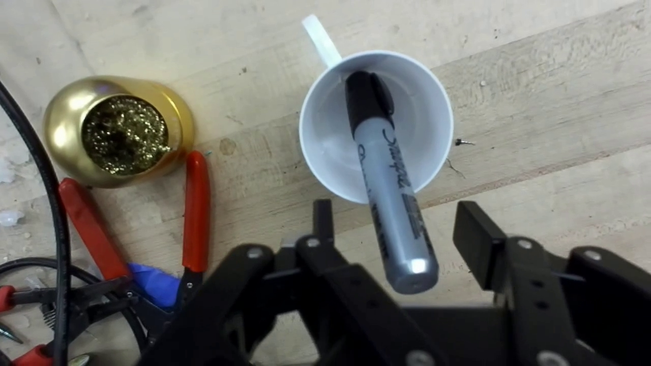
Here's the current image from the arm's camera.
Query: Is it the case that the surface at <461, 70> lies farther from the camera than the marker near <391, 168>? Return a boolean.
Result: True
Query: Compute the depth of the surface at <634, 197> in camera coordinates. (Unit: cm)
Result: 26.0 centimeters
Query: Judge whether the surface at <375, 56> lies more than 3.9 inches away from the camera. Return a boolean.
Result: True
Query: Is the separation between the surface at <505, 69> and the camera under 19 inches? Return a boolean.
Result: True
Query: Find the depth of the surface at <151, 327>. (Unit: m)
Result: 0.288 meters
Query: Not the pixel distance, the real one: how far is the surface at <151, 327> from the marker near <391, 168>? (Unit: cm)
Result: 23.5 centimeters
